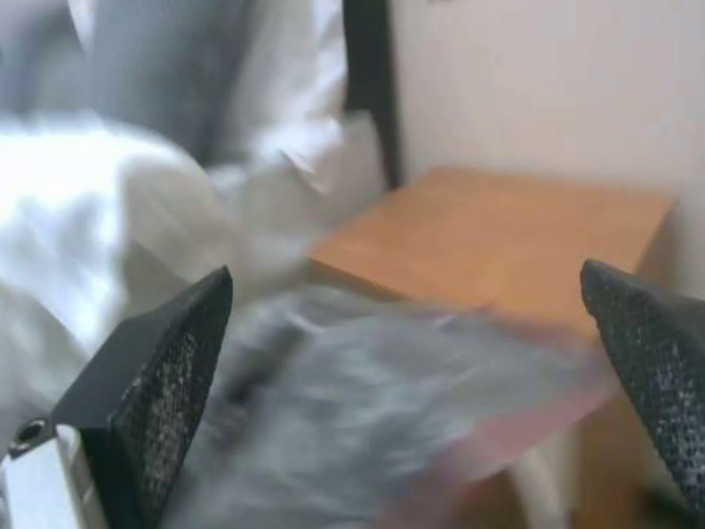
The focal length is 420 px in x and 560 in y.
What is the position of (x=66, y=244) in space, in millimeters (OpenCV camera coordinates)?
(-271, -14, 408)

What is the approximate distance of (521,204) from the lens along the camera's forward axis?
1.981ft

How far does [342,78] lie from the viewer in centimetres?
71.9

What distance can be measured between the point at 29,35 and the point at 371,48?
2.610ft

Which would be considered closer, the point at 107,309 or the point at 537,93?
the point at 107,309

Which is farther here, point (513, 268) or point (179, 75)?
point (179, 75)

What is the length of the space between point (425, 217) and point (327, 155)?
0.585 ft

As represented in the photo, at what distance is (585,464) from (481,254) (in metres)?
0.20

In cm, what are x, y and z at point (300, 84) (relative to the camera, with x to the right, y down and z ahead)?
(-8.6, -22.6, 71.1)

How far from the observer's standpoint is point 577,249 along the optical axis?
0.48 metres

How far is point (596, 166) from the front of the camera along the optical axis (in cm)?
59.7

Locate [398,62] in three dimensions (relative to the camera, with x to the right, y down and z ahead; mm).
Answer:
(86, -281, 779)

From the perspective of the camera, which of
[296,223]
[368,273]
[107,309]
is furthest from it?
[296,223]

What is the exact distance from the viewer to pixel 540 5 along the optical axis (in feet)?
1.90

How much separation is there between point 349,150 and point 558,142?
13.49 inches

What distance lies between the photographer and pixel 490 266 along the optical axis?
48.9 centimetres

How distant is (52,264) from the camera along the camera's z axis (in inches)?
16.12

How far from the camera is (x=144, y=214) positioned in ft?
1.41

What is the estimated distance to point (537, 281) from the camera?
44.8 cm

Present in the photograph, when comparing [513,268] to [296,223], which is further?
[296,223]

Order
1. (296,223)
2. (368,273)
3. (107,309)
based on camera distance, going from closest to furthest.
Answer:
(107,309) < (368,273) < (296,223)

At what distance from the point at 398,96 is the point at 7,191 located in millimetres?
602

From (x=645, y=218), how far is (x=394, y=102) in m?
0.46
